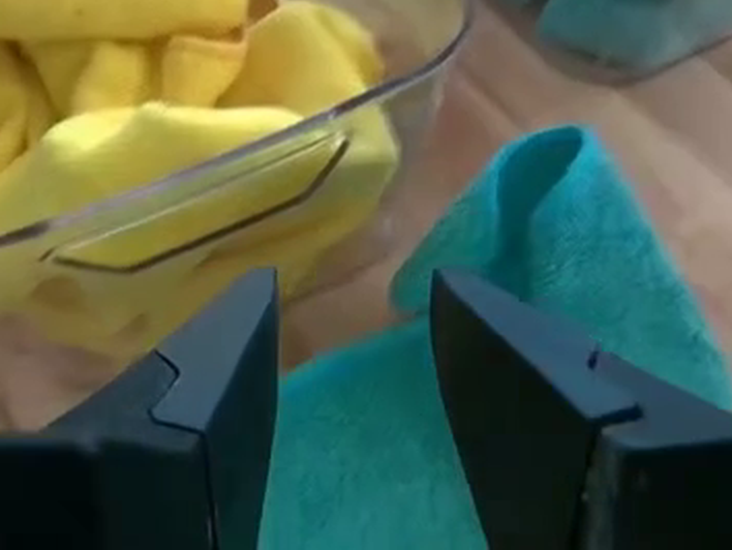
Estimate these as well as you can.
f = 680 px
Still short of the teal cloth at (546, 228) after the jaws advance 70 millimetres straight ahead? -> Yes
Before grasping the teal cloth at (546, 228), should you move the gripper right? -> Yes
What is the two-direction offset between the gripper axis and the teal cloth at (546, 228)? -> Right 63 millimetres, down 28 millimetres
